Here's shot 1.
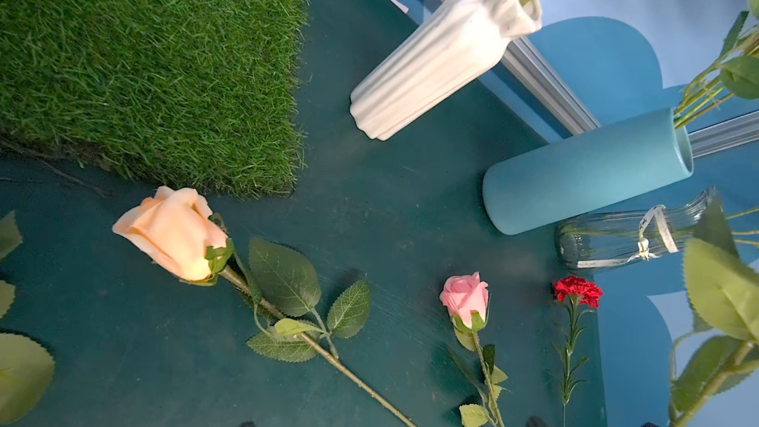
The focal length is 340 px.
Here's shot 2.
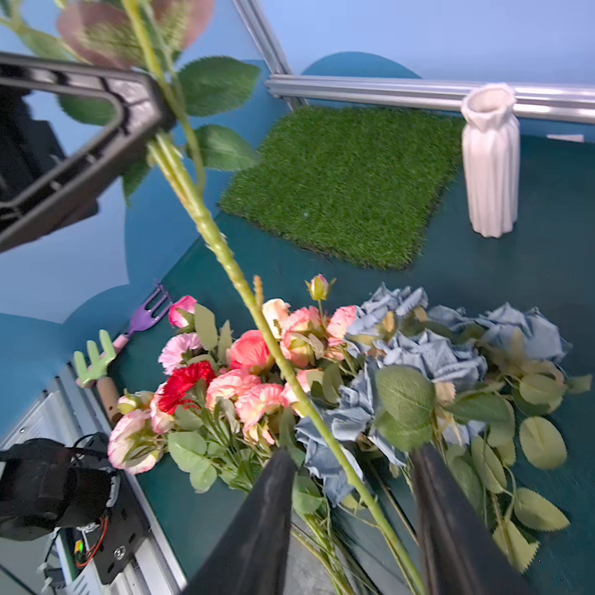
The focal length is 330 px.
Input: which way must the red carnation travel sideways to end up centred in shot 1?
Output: left
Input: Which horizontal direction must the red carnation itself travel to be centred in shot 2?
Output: right
